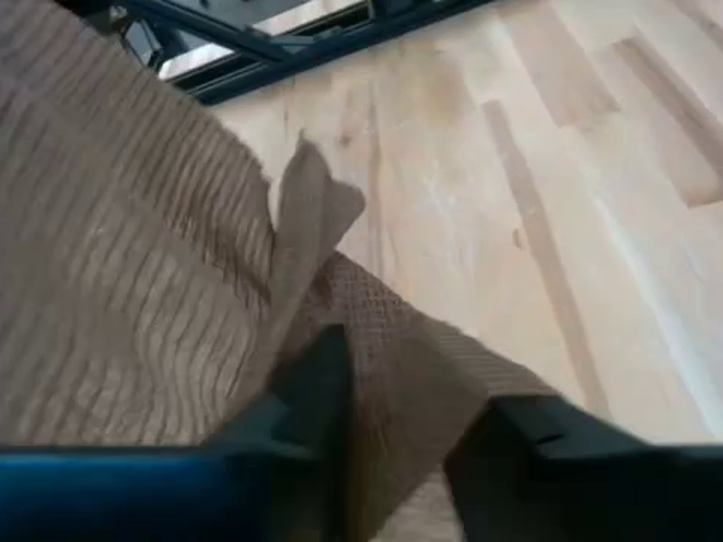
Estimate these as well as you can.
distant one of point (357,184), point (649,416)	point (357,184)
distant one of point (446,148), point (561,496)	point (446,148)
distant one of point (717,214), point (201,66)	point (201,66)
